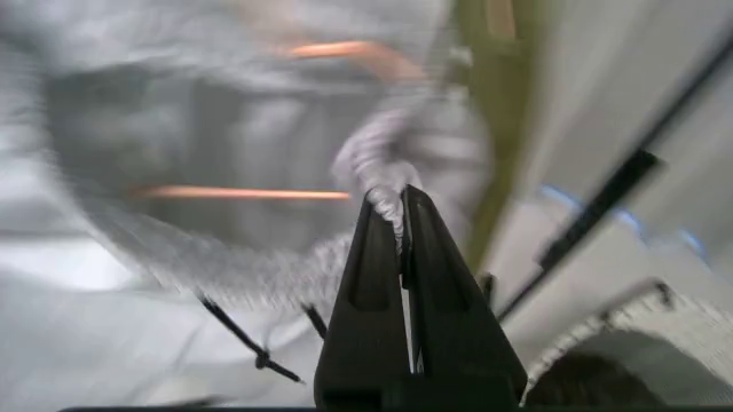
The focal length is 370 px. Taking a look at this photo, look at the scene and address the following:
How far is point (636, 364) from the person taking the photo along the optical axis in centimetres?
83.8

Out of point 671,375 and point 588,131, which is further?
point 588,131

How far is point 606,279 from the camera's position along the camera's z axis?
1.190 m

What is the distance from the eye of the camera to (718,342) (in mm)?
678

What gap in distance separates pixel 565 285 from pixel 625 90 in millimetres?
602

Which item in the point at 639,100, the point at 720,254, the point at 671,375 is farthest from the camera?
the point at 720,254

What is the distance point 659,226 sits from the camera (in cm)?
120.7

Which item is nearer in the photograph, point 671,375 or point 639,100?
point 671,375

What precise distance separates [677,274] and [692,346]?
0.640 metres

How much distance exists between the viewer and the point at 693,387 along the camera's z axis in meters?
0.769

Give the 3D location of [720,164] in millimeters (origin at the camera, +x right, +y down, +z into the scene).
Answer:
(970, -114, 972)

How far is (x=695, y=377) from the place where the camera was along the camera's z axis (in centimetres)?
75.5

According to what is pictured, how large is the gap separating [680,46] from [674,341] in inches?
26.24

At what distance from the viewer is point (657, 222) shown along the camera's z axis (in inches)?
47.53

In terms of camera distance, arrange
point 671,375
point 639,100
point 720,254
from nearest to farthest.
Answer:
point 671,375 < point 639,100 < point 720,254

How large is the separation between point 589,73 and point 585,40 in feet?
0.283

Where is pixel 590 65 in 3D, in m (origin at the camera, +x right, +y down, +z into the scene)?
(0.583, -0.360, 0.926)

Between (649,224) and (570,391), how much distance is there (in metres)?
0.678

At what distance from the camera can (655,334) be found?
754 mm

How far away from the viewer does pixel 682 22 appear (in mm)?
804

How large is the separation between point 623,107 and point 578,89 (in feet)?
0.462

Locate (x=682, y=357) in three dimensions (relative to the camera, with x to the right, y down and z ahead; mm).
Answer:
(669, 317, 753)
